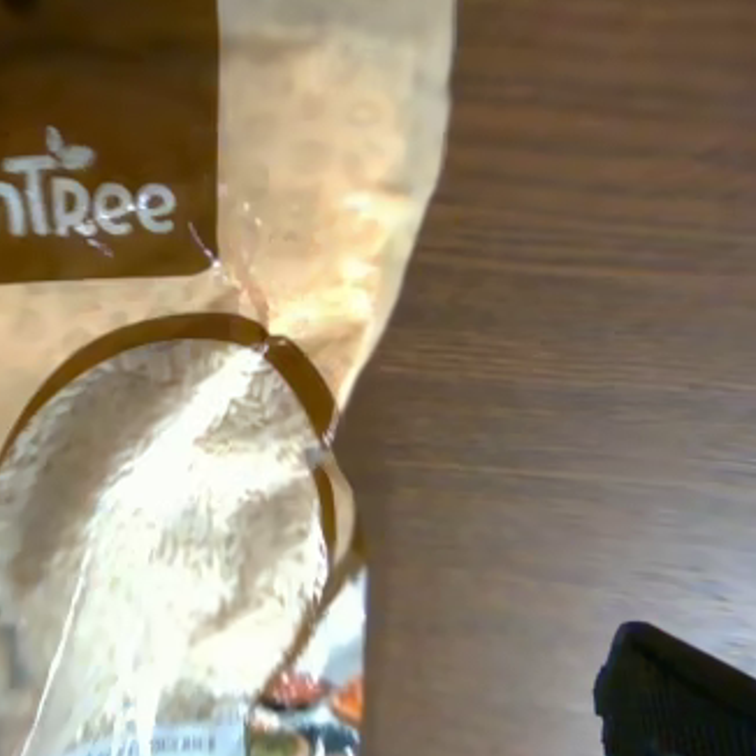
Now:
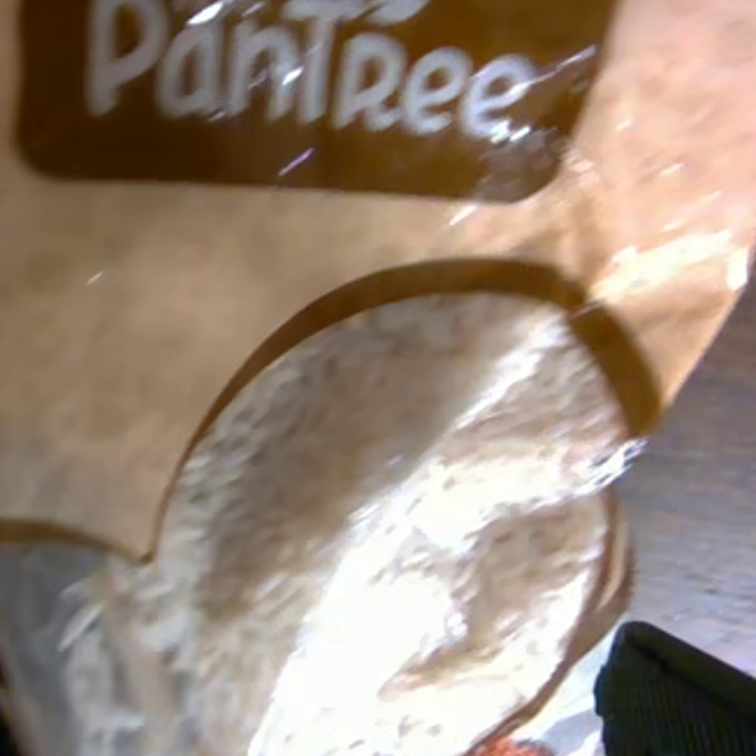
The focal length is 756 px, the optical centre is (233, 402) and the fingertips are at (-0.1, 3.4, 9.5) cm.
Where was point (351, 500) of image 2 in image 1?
[105, 492]
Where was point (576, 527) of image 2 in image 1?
[301, 502]
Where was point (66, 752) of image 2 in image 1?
out of view
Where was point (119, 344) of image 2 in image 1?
out of view
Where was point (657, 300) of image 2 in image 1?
[318, 331]
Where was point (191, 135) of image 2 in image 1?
out of view
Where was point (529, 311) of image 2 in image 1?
[221, 349]
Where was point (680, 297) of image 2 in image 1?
[334, 328]
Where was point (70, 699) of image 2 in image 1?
out of view
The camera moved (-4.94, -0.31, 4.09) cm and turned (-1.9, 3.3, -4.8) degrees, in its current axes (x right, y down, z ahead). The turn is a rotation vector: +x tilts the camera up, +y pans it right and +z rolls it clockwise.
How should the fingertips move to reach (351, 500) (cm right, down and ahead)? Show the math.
Same point in image 1: (105, 492)
Lens distortion: small
Without the rotation = (105, 492) rotated by (1.9, -3.3, 4.8) degrees = (54, 455)
Shift in x = 54 − 351 = -297 px
Pixels from centre = 54 − 233 = -179 px
Depth = (focal length × move right − pixels from centre × move ahead) ÷ shift = (756 × (-4.94) − (-179) × 4.09) ÷ (-297) = (-3734.64 − (-732.11)) ÷ (-297) = -3002.53 ÷ (-297) = 10.1 cm
Right of the camera = (x − centre x) × depth ÷ focal length = (351 − 233) × 10.1 ÷ 756 = 1.6 cm
Down from the camera = (y − centre y) × depth ÷ focal length = (500 − 402) × 10.1 ÷ 756 = 1.3 cm
From the fingertips = (right, down, depth) − fingertips = (1.6, 1.3, 10.1) − (-0.1, 3.4, 9.5) = (1.7, -2.1, 0.6) cm
Is that point where the fingertips would close? maybe
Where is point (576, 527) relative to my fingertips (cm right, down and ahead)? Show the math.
Same point in image 1: (301, 502)
Lens distortion: small
Without the rotation = (301, 502) rotated by (1.9, -3.3, 4.8) degrees = (250, 480)
Shift in x = 250 − 576 = -326 px
Pixels from centre = 250 − 233 = 17 px
Depth = (focal length × move right − pixels from centre × move ahead) ÷ shift = (756 × (-4.94) − 17 × 4.09) ÷ (-326) = (-3734.64 − 69.53) ÷ (-326) = -3804.17 ÷ (-326) = 11.7 cm
Right of the camera = (x − centre x) × depth ÷ focal length = (576 − 233) × 11.7 ÷ 756 = 5.3 cm
Down from the camera = (y − centre y) × depth ÷ focal length = (527 − 402) × 11.7 ÷ 756 = 1.9 cm
From the fingertips = (right, down, depth) − fingertips = (5.3, 1.9, 11.7) − (-0.1, 3.4, 9.5) = (5.4, -1.5, 2.2) cm
Is that point where the fingertips would close? no
